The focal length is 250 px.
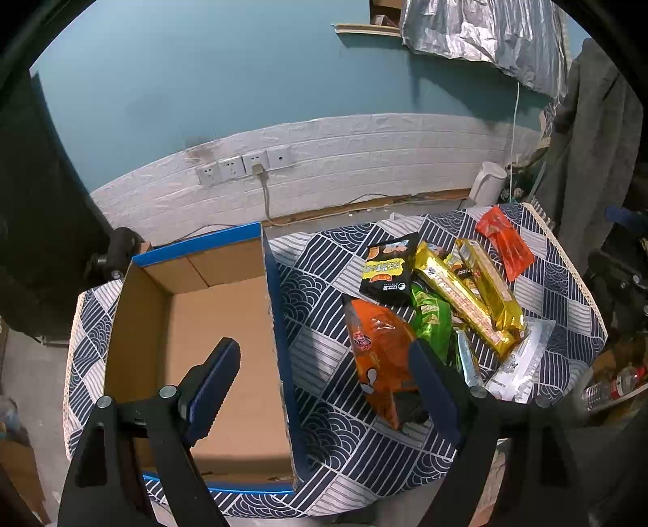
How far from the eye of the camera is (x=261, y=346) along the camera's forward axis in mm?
336

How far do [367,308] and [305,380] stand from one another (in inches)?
5.02

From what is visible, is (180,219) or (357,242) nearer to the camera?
(357,242)

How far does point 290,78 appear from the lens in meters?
0.56

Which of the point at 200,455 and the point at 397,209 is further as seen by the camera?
the point at 397,209

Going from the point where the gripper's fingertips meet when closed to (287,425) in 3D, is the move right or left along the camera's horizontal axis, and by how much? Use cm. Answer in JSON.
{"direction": "left", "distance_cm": 2.7}

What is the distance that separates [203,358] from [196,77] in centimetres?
74.2

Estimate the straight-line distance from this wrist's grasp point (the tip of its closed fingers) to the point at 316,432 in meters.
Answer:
0.20

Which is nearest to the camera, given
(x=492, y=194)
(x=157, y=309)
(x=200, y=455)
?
(x=200, y=455)

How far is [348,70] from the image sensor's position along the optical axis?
1.866 feet

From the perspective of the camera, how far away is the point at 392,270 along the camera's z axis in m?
0.33

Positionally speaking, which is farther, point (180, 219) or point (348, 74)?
point (180, 219)

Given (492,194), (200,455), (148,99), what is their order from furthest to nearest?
(492,194) > (148,99) > (200,455)

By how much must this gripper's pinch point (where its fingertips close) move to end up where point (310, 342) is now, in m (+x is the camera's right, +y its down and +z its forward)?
(-0.015, 0.059, 0.196)

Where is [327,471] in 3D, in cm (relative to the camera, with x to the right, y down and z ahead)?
(0.6, 23.3, 22.6)

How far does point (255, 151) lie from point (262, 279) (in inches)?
21.94

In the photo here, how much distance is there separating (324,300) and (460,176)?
1.01m

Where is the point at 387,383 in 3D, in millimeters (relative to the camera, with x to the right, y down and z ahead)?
(66, 110, 227)

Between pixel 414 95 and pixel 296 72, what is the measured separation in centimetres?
40.6

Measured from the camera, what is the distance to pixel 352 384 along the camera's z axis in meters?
0.28

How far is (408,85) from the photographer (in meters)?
0.62

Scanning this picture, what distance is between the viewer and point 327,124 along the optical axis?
714 mm

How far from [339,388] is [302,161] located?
2.493 feet

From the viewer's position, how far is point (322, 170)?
861 millimetres

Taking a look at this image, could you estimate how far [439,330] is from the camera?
0.28m

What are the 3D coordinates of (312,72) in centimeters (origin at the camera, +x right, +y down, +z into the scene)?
(-3.1, -59.5, 56.1)

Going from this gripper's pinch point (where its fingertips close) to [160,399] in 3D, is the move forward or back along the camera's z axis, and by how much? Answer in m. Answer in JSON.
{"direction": "back", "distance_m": 0.067}
